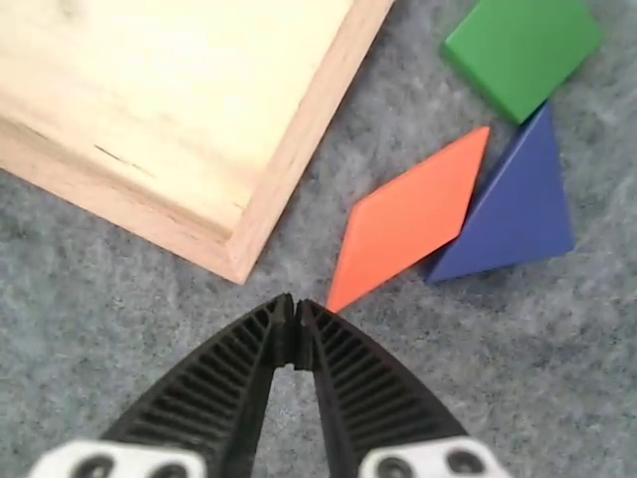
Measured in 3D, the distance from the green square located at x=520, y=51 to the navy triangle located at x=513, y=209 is 5 centimeters.
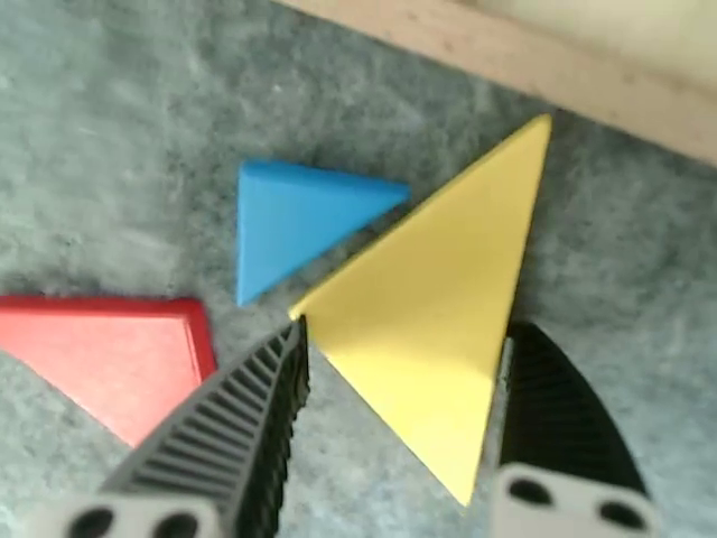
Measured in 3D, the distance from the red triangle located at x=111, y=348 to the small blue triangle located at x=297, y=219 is 6 centimeters.
